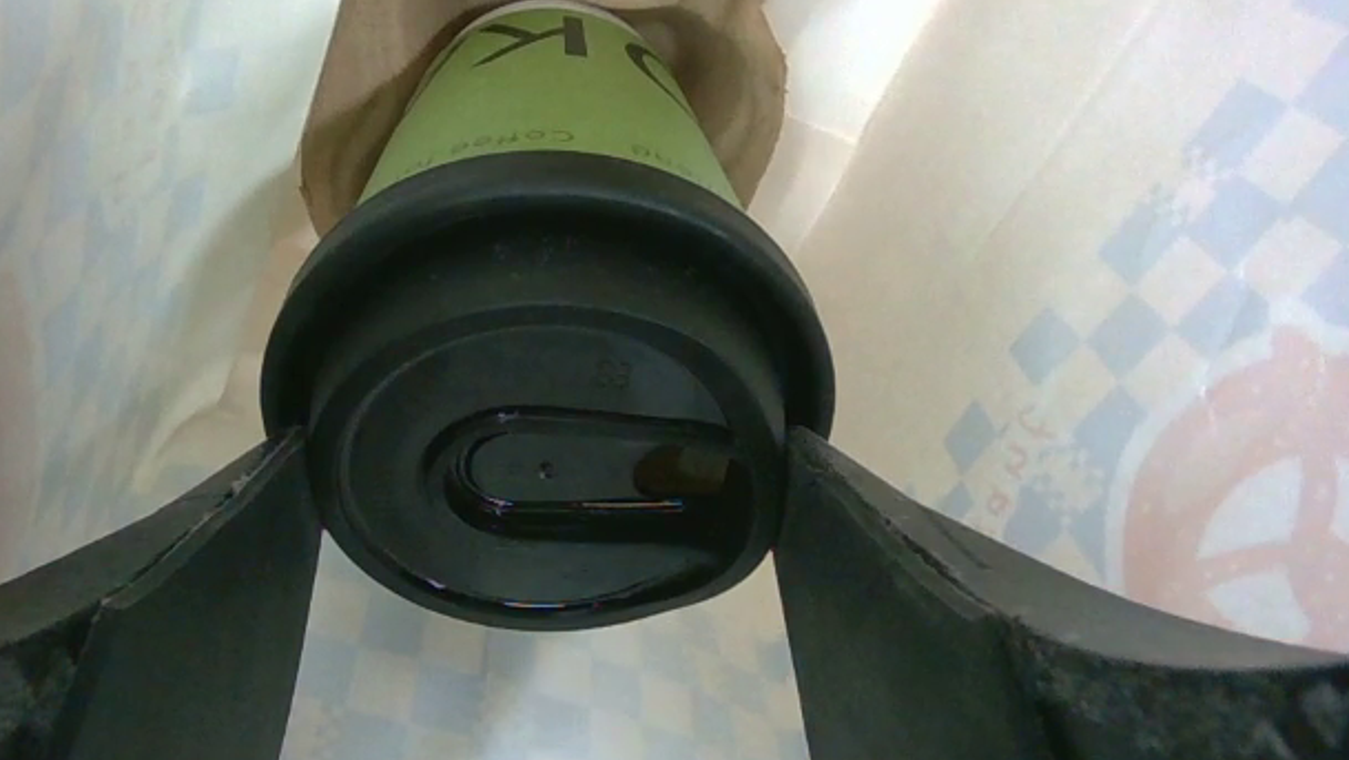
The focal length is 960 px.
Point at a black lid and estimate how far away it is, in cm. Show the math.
Position in the image: (543, 373)
Endpoints: (299, 273), (779, 499)
Span in pixels = sqrt((779 - 299)**2 + (499 - 273)**2) = 531 px
Physical span ~ 7.7 cm
Depth = focal length * physical span / span in pixels = 960 * 7.7 / 531 = 13.9 cm
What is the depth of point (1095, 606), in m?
0.08
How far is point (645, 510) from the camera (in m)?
0.15
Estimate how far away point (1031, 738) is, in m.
0.07
